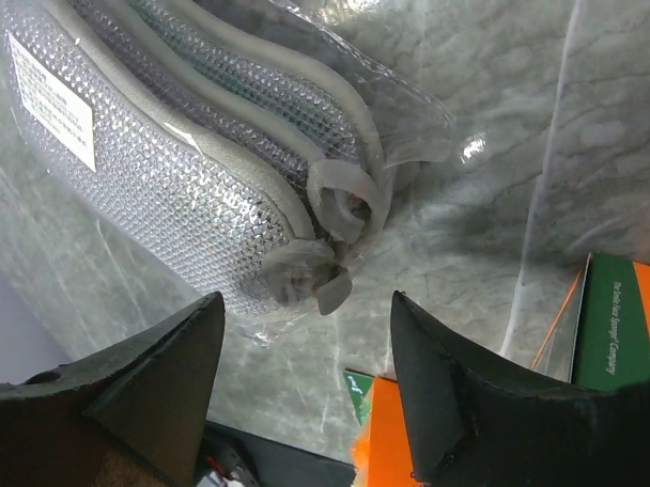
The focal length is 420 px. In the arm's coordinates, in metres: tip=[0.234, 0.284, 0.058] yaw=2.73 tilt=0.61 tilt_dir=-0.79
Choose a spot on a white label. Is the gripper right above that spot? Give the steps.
White label: at (49, 100)
Spot straight below the gripper: (305, 306)
Error right in the image ≈ -0.093 m
Error up in the image ≈ 0.061 m
Image right, in the arm's axes = (cos(yaw), sin(yaw)) = (cos(2.73), sin(2.73)) = (-0.916, 0.400)
Image up, in the arm's axes = (-sin(yaw), cos(yaw)) = (-0.400, -0.916)
Move = error right × image right + error up × image up = -0.093 × (-0.916, 0.400) + 0.061 × (-0.400, -0.916) = (0.061, -0.093) m
Target = tip + move = (0.234, 0.284) + (0.061, -0.093) = (0.295, 0.191) m
Distance to move = √(0.061² + (-0.093)²) = 0.111 m
Lined up (within 0.02 m)? 0.111 ≥ 0.02, so no
